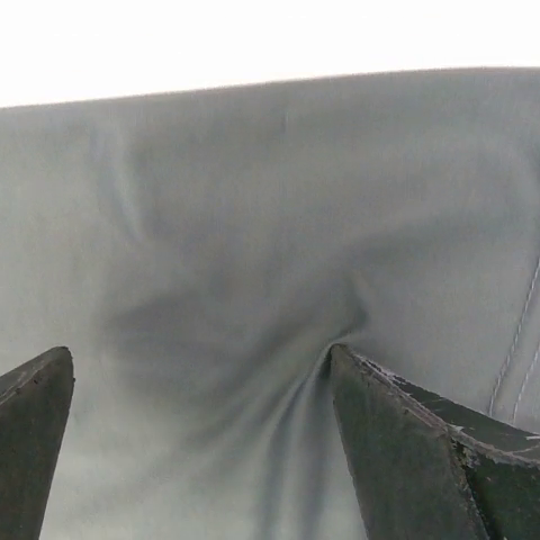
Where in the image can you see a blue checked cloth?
The camera can't see the blue checked cloth from here.

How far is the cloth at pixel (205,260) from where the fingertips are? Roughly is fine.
3 cm.

